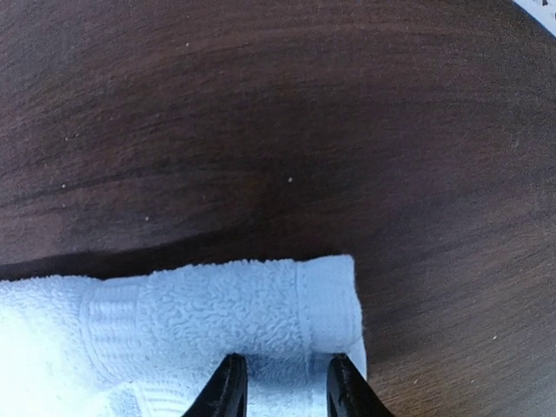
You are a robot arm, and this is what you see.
(1) Would a move to the left bring the gripper in line with the towel @ [120, 347]? Answer in JSON.
Solution: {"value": true}
